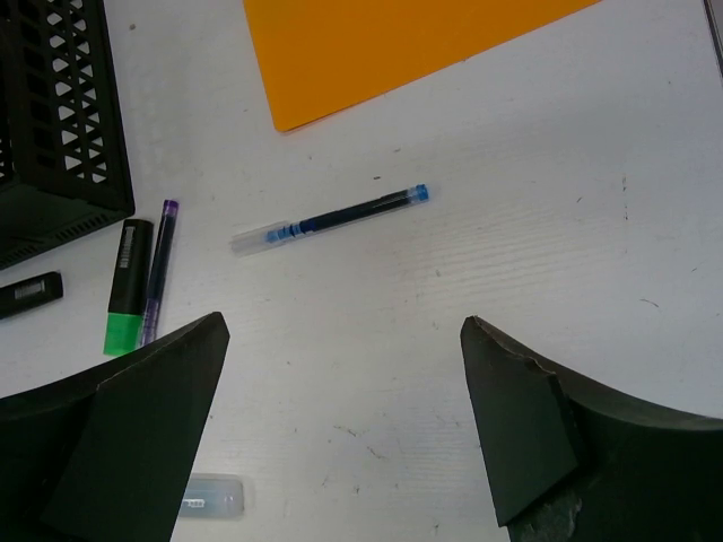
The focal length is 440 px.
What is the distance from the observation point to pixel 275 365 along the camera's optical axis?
0.979ft

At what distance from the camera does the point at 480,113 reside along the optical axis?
268 mm

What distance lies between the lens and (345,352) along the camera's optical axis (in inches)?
11.12

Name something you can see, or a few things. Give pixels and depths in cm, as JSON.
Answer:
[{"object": "blue pen", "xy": [330, 218], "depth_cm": 28.9}, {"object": "purple pen", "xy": [159, 272], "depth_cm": 33.2}]

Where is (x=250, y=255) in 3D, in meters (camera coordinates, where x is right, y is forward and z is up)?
(-0.079, 0.313, 0.015)

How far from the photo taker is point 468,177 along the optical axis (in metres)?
0.27

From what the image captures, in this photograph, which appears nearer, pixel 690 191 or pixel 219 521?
pixel 690 191

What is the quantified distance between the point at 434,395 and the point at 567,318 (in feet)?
0.28

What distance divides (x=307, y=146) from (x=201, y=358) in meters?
0.21

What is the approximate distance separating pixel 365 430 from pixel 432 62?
0.24 metres

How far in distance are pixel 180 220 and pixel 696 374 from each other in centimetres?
34.1

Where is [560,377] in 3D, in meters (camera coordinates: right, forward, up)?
(0.042, 0.092, -0.021)

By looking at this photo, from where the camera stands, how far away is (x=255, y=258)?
1.022 feet

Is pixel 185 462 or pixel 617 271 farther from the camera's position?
pixel 617 271

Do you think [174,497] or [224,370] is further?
[224,370]

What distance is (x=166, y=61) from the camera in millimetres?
358

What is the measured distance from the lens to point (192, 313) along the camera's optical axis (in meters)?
0.33

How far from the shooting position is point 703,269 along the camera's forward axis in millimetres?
223
